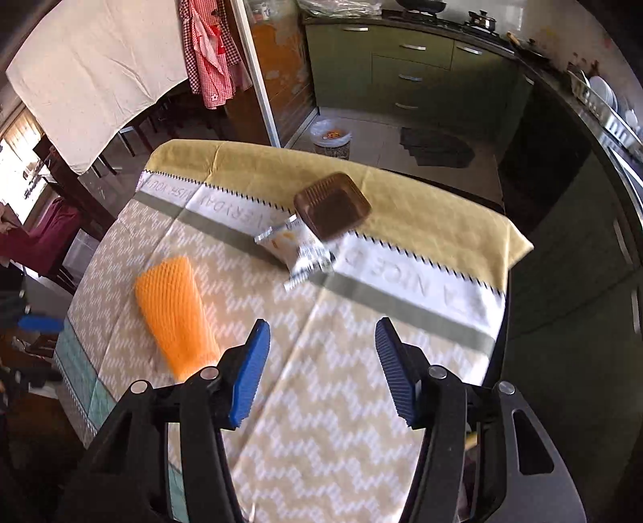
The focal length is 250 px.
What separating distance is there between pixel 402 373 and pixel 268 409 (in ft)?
0.584

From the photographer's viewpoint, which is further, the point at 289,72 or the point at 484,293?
the point at 289,72

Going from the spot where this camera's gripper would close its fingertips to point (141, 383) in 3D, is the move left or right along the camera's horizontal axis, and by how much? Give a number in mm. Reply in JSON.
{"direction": "left", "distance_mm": 61}

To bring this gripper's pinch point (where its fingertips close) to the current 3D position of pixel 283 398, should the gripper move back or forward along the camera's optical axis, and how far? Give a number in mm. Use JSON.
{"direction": "forward", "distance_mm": 77}

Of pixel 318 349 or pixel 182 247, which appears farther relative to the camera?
pixel 182 247

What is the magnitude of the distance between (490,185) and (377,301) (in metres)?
1.420

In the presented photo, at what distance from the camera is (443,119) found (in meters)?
1.263

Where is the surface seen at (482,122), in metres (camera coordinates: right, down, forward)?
(1.041, -0.914, 1.128)

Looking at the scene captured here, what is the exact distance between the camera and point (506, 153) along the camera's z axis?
3.306 feet

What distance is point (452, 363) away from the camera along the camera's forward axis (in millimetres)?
201

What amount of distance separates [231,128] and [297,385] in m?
1.692

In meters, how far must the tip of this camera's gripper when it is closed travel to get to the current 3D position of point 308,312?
0.113

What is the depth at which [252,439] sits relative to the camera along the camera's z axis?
18.9cm

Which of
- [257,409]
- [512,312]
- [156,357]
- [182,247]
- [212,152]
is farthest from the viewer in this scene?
[512,312]

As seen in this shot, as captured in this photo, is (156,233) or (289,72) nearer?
(156,233)

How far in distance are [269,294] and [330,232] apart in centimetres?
9.1

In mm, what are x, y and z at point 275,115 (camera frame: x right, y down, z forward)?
(-239, -822, 1166)

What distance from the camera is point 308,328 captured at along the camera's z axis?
0.235 m

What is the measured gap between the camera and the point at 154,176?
0.390 metres

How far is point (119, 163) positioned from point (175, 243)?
274.5 centimetres

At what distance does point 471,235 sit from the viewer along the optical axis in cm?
24.2

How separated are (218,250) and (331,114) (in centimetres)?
170.7

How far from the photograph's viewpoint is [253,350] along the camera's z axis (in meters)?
0.091

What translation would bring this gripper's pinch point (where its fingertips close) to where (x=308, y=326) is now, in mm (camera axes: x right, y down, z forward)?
(-11, 22, 106)

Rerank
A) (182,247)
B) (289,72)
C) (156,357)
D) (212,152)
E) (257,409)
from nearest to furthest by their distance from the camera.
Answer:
(257,409) < (156,357) < (182,247) < (212,152) < (289,72)

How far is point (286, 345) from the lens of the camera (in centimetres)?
22.9

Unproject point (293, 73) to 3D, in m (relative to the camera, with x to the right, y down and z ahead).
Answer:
(-0.154, -1.144, 1.140)
